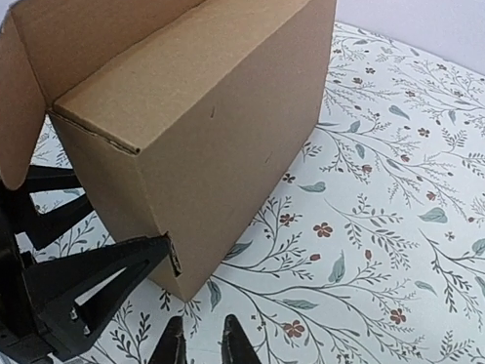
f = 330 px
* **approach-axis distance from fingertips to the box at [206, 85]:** 8.1cm
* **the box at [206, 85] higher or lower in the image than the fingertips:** higher
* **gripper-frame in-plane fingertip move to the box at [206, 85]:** 0.3cm to the right, 5.5cm up
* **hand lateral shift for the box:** 0.3cm to the right
